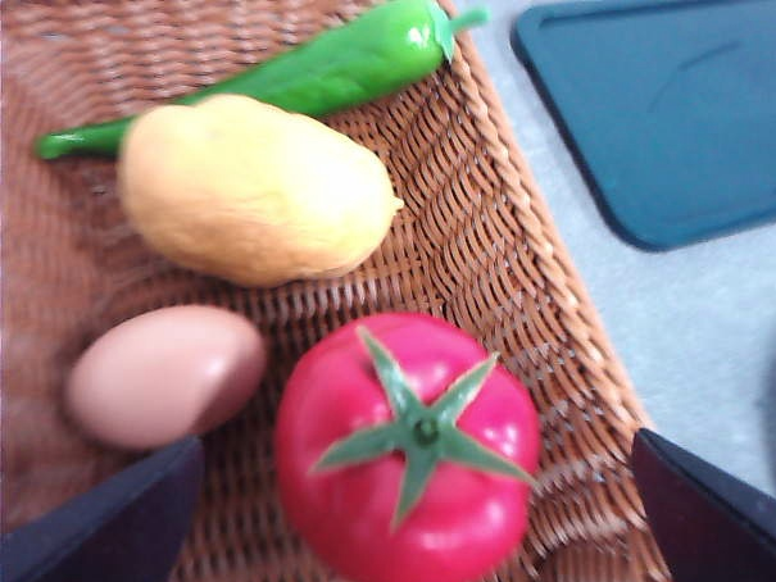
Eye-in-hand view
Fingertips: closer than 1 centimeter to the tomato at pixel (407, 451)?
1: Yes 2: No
2
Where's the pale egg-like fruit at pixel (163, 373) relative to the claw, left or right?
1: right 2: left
2
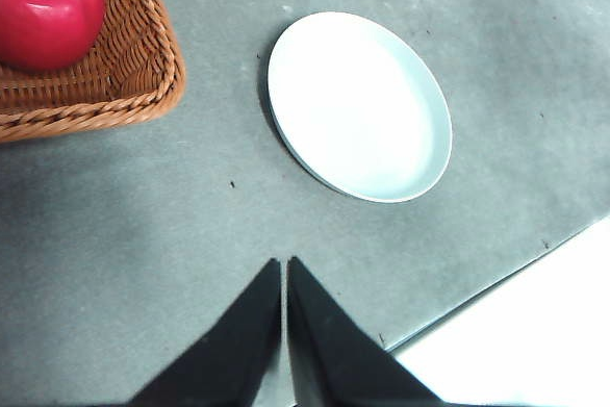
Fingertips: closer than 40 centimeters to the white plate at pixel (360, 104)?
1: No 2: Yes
2
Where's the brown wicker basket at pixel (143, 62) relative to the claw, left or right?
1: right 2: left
2
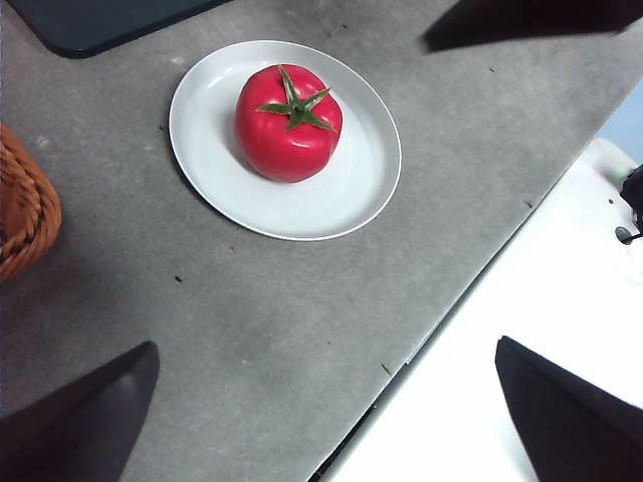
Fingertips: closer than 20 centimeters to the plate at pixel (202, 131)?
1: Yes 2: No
2
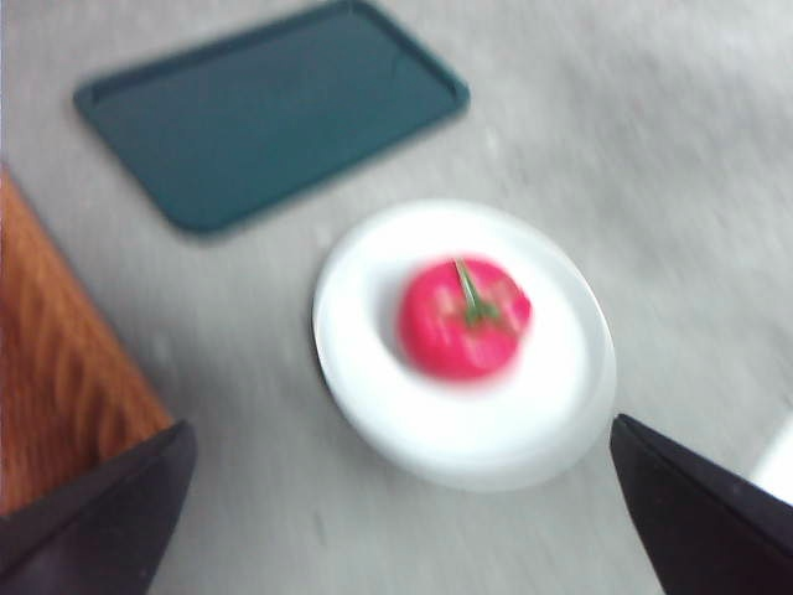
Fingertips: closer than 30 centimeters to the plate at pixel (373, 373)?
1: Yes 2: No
1
